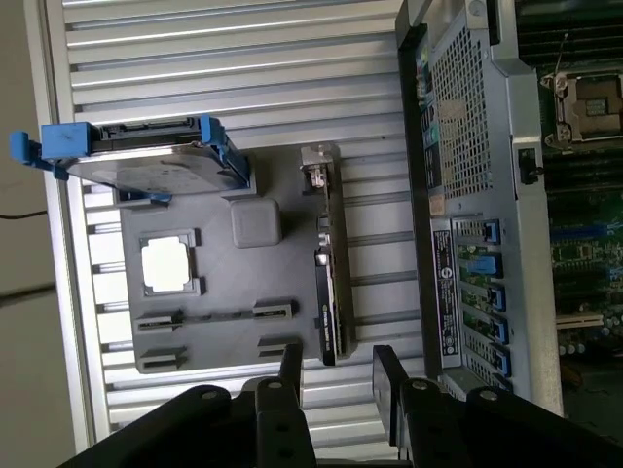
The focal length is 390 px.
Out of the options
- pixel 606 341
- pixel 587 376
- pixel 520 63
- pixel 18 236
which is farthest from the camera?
pixel 18 236

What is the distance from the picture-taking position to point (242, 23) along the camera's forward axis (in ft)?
1.231

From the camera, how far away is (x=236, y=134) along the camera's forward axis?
378 mm

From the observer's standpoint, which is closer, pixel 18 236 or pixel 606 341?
pixel 606 341

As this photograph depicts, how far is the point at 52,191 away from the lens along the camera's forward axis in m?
0.376

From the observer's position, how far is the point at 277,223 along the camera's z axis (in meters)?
0.236

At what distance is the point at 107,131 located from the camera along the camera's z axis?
0.733ft

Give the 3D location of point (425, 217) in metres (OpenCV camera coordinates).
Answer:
(0.107, -0.019, 0.360)

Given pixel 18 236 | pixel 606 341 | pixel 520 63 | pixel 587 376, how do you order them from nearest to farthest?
pixel 520 63 → pixel 587 376 → pixel 606 341 → pixel 18 236

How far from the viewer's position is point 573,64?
13.93 inches

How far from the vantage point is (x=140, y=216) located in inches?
14.53

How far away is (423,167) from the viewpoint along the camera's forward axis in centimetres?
35.7

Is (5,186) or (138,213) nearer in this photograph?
(138,213)

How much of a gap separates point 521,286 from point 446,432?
0.156 m

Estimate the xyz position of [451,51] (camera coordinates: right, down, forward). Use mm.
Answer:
(101, -136, 278)

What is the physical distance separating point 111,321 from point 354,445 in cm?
27.3

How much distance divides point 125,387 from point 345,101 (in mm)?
358

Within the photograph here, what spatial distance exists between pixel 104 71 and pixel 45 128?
195 mm

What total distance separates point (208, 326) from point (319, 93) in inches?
9.91

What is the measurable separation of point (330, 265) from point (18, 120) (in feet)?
4.570

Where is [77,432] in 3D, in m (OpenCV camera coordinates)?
(-0.236, 0.195, 0.383)

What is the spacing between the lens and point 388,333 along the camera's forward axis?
382 millimetres

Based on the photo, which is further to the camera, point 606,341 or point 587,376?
point 606,341
